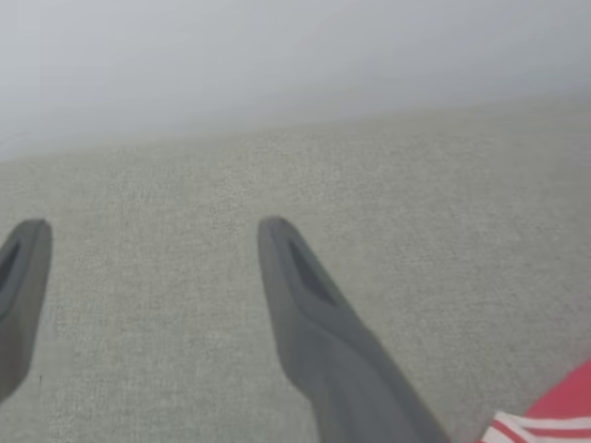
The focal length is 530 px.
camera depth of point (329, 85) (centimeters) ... 61.9
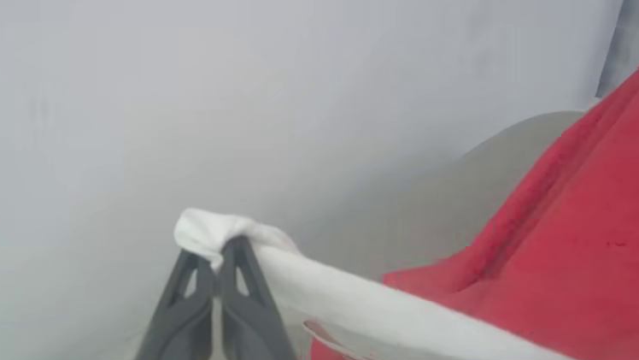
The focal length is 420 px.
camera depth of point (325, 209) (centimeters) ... 70.1
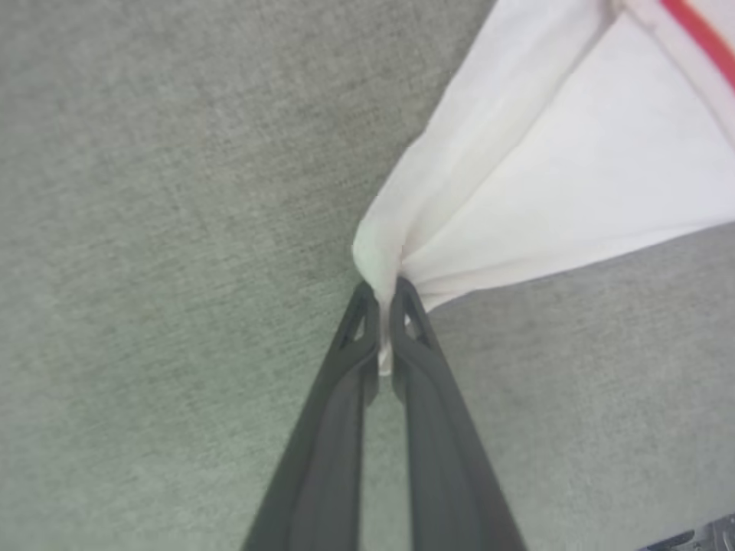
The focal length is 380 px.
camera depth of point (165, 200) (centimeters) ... 9.9
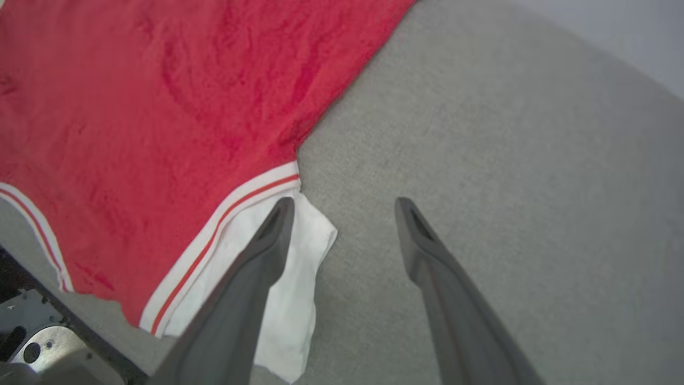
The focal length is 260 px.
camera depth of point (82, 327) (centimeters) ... 19.2
